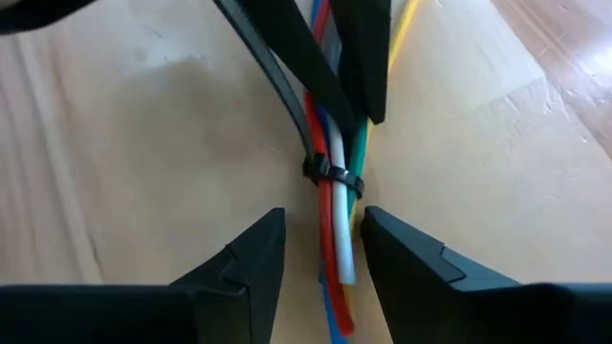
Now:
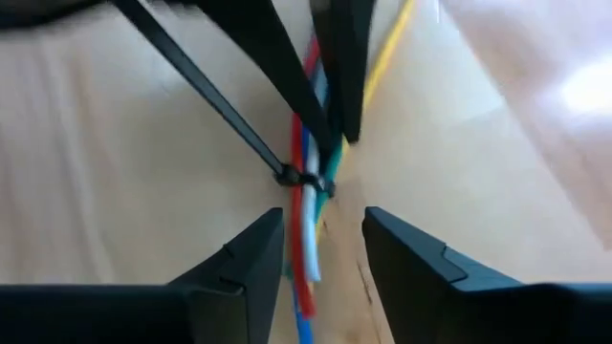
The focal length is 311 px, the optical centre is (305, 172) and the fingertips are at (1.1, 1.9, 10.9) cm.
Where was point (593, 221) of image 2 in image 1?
out of view
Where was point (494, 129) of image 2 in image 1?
[535, 106]
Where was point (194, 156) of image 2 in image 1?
[196, 144]
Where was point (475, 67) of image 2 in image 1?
[507, 32]
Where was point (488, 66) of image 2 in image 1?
[521, 30]
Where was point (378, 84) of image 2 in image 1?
[399, 50]
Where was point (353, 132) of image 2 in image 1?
[379, 113]
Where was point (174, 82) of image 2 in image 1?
[170, 60]
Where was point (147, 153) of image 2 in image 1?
[142, 142]
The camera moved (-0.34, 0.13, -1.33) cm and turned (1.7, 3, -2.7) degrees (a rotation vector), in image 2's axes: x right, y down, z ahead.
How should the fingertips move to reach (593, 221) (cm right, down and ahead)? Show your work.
Match in image 1: out of view, so can't triangulate
Depth by eye ≈ 11.5 cm
Right of the camera ≈ 10.8 cm
Down from the camera ≈ 1.8 cm
Offset = (right, down, depth) − fingertips = (10.8, 1.8, 11.5) − (1.1, 1.9, 10.9) = (9.7, -0.1, 0.6) cm
Is that point where the fingertips would close? no
